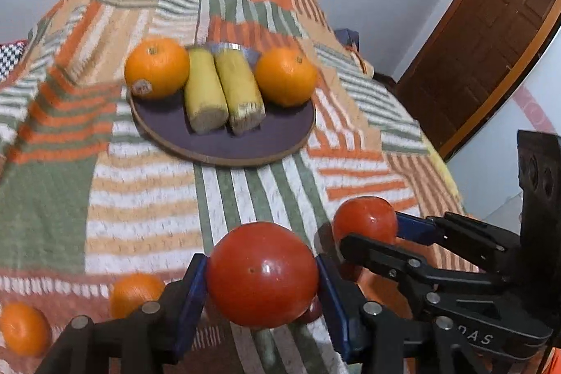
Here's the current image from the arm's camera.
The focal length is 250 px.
Can I get the width of the red tomato seen at (x=261, y=275)? Reply in plain English.
That'd be about 4.7 cm.

Which has the larger distance to the camera, the dark purple plate or the red tomato seen at (x=261, y=275)? Reply in plain English.
The dark purple plate is further away.

